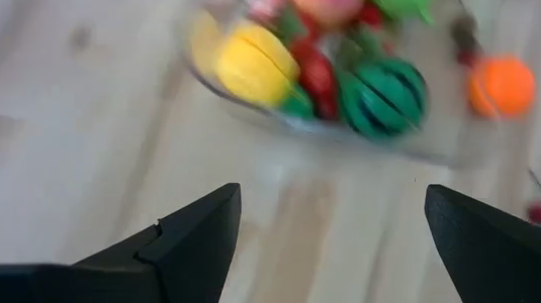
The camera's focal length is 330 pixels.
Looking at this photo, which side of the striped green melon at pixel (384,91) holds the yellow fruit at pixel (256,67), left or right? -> Left
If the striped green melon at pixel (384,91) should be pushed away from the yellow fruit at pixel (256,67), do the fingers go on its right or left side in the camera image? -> Left
